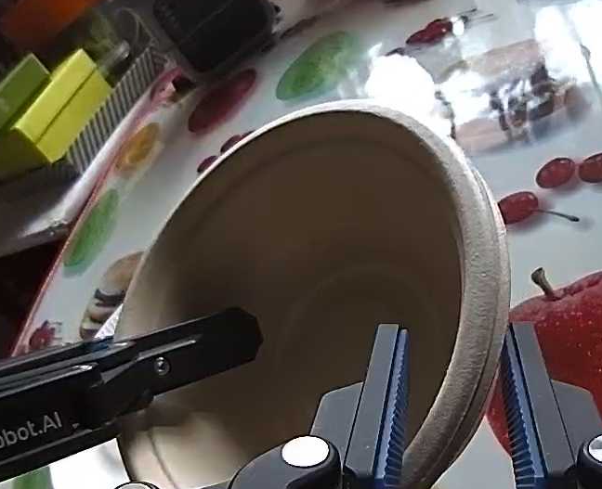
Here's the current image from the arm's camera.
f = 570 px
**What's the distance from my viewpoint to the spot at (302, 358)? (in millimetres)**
190 millimetres

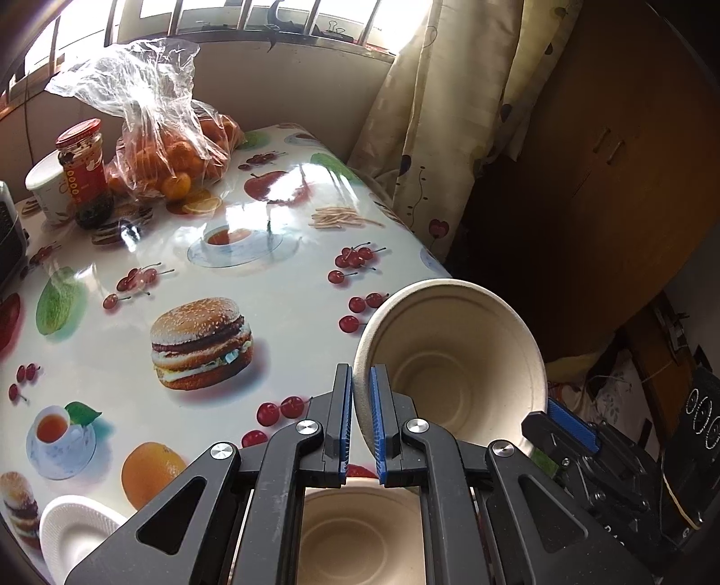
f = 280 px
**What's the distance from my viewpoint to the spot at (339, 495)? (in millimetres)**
140 millimetres

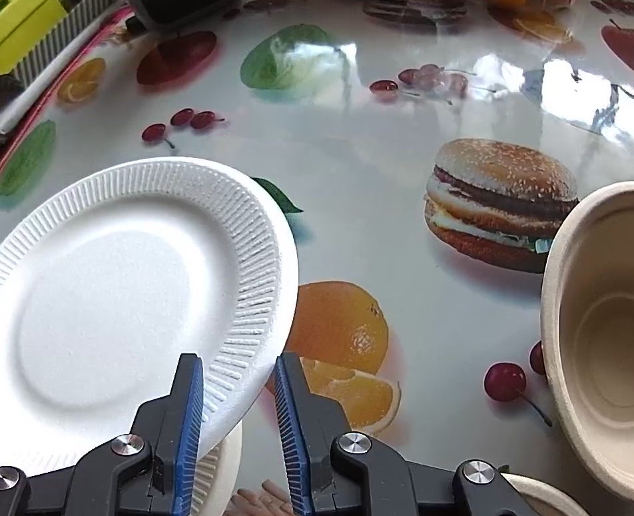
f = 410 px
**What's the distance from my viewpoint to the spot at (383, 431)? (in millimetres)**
168 millimetres

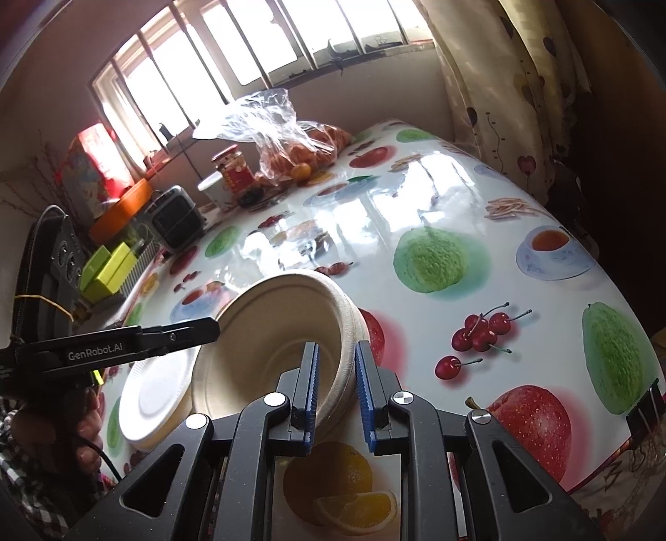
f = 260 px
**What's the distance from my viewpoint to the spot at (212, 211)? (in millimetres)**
634 millimetres

